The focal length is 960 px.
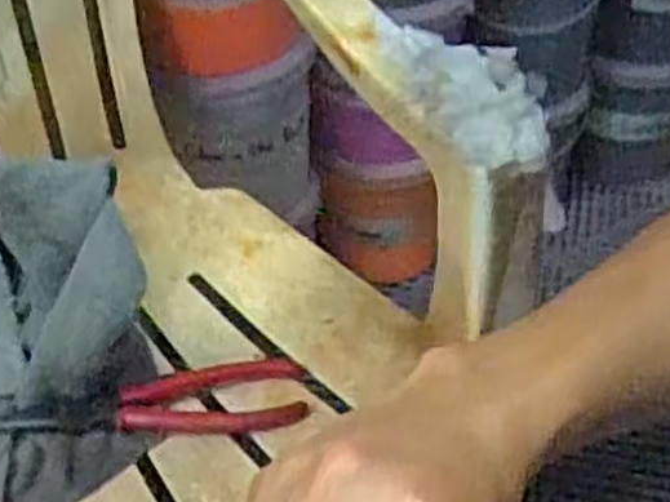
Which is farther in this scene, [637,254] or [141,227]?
[141,227]

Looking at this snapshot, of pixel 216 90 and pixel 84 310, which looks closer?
pixel 84 310

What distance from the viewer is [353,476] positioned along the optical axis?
0.262 metres

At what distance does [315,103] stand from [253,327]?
0.825ft

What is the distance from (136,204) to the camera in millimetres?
663

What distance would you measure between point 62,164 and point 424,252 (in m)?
0.506

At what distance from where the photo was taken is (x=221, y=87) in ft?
2.437

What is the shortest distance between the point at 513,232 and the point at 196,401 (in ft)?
0.689

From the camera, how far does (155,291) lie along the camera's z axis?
643 millimetres

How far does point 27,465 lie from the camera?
541 millimetres

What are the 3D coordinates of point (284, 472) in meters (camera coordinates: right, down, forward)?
(-0.015, 0.063, 0.276)

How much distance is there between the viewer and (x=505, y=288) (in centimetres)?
53.4

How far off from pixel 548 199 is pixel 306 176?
1.294 ft

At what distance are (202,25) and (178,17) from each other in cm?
2.0

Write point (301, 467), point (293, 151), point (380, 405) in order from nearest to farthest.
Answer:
point (301, 467) < point (380, 405) < point (293, 151)

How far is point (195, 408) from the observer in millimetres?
570

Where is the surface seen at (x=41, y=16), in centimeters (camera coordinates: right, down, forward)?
(-19.3, -15.5, 61.4)

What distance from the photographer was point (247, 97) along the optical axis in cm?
75.8

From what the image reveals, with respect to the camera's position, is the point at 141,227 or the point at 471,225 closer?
the point at 471,225

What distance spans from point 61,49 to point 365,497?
0.468m

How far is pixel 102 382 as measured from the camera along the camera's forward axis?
0.557 meters

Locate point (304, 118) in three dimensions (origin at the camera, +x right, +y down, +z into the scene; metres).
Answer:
(-0.026, -0.112, 0.803)

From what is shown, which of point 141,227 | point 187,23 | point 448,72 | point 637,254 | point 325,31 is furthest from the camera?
point 187,23
